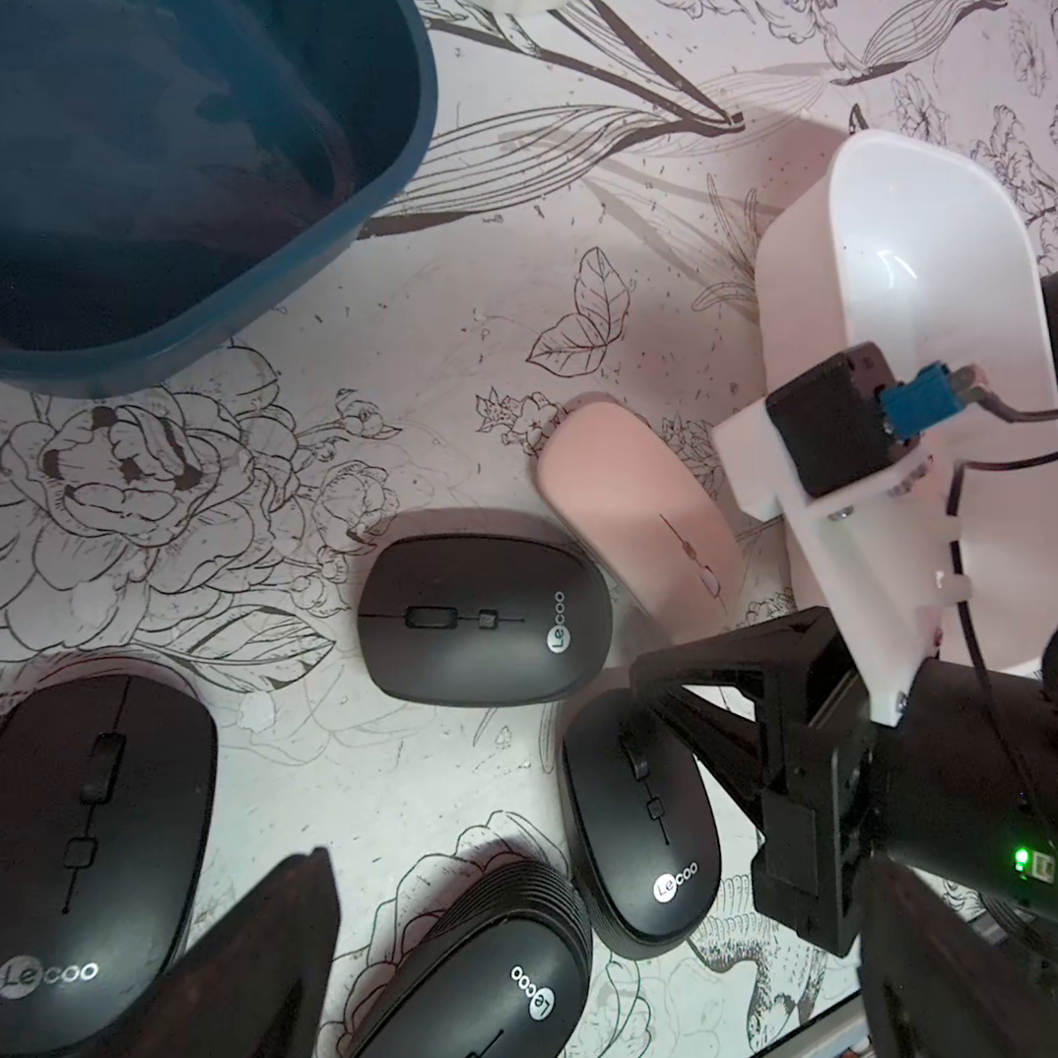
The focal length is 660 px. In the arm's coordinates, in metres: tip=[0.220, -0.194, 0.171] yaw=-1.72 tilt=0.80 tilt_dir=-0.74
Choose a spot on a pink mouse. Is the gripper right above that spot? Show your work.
Pink mouse: at (634, 514)
Where the gripper would land: (372, 747)
Offset right in the image ≈ 0.104 m
Offset up in the image ≈ 0.085 m
Image right, in the arm's axes = (cos(yaw), sin(yaw)) = (cos(-1.72), sin(-1.72)) = (-0.149, -0.989)
Image up, in the arm's axes = (-sin(yaw), cos(yaw)) = (0.989, -0.149)
Move = offset right × image right + offset up × image up = 0.104 × (-0.149, -0.989) + 0.085 × (0.989, -0.149) = (0.069, -0.116) m
Goal = tip + move = (0.220, -0.194) + (0.069, -0.116) = (0.289, -0.310) m
Distance to move = √(0.069² + (-0.116)²) = 0.135 m
Lined up (within 0.02 m)? 0.135 ≥ 0.02, so no
